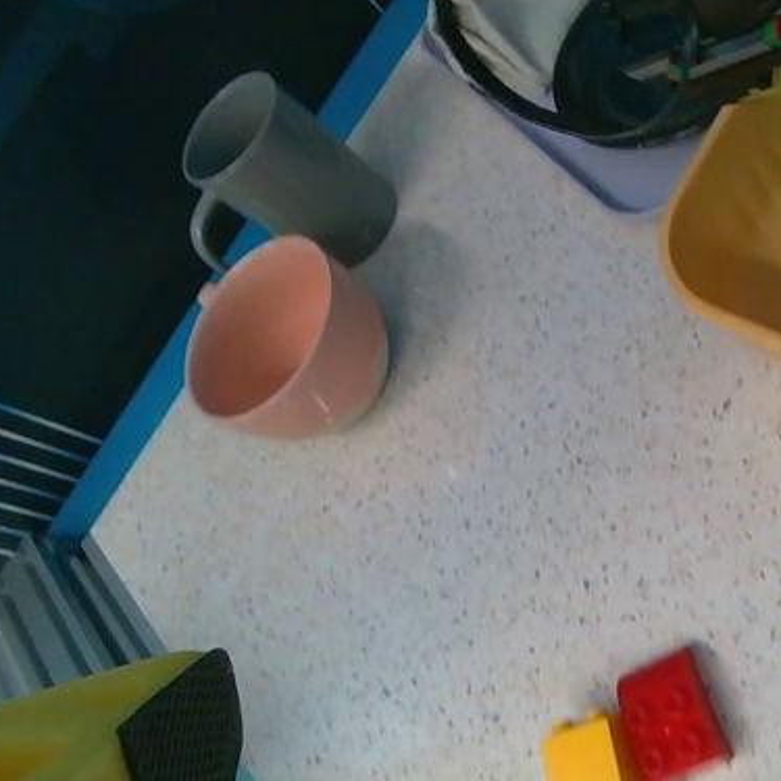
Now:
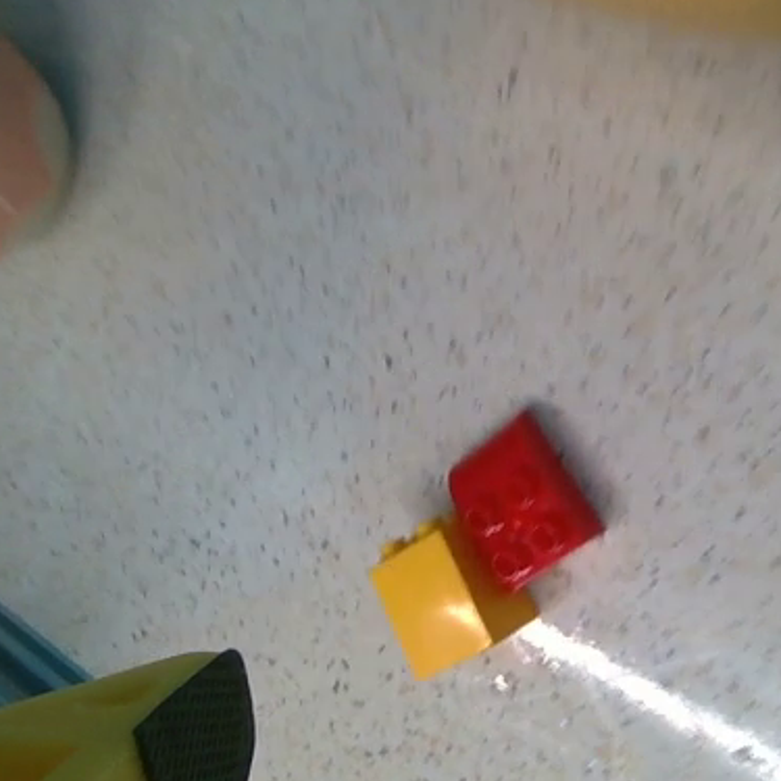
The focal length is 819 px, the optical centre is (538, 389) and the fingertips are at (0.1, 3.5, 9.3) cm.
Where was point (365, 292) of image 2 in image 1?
[580, 529]
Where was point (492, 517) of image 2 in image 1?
[648, 719]
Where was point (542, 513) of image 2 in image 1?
[689, 724]
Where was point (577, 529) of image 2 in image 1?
[714, 745]
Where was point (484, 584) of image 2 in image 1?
[630, 772]
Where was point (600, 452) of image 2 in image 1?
[740, 693]
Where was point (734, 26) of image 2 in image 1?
out of view
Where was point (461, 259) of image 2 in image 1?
[661, 521]
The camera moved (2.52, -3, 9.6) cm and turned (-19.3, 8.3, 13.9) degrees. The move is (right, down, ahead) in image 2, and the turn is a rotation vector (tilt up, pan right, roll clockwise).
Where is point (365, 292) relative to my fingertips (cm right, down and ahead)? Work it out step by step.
In image 1: (580, 529)
Lens distortion: small
Corrected for the turn = (580, 529) rotated by (19.3, -8.3, -13.9) degrees = (460, 253)
Shift in x = 460 - 365 = 95 px
Pixels from centre = 460 - 538 = -78 px
Depth = (focal length × move right - pixels from centre × move ahead) / shift = (819 × 2.52 - (-78) × 9.6) / 95 = (2063.88 - (-748.8)) / 95 = 2812.68 / 95 = 29.6 cm
Right of the camera = (x - centre x) × depth / focal length = (365 - 538) × 29.6 / 819 = -6.3 cm
Down from the camera = (y - centre y) × depth / focal length = (292 - 389) × 29.6 / 819 = -3.5 cm
From the fingertips = (right, down, depth) - fingertips = (-6.3, -3.5, 29.6) - (0.1, 3.5, 9.3) = (-6.4, -7.0, 20.3) cm
Is that point where the fingertips would close? no
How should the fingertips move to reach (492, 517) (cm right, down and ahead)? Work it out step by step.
In image 1: (648, 719)
Lens distortion: small
Corrected for the turn = (648, 719) rotated by (19.3, -8.3, -13.9) degrees = (563, 408)
Shift in y = 408 - 517 = -109 px
Pixels from centre = 408 - 389 = 19 px
Depth = (focal length × move down - pixels from centre × move ahead) / shift = (819 × (-3) - 19 × 9.6) / (-109) = (-2457 - 182.4) / (-109) = -2639.4 / (-109) = 24.2 cm
Right of the camera = (x - centre x) × depth / focal length = (492 - 538) × 24.2 / 819 = -1.4 cm
Down from the camera = (y - centre y) × depth / focal length = (517 - 389) × 24.2 / 819 = 3.8 cm
From the fingertips = (right, down, depth) - fingertips = (-1.4, 3.8, 24.2) - (0.1, 3.5, 9.3) = (-1.5, 0.3, 14.9) cm
Is that point where the fingertips would close? no
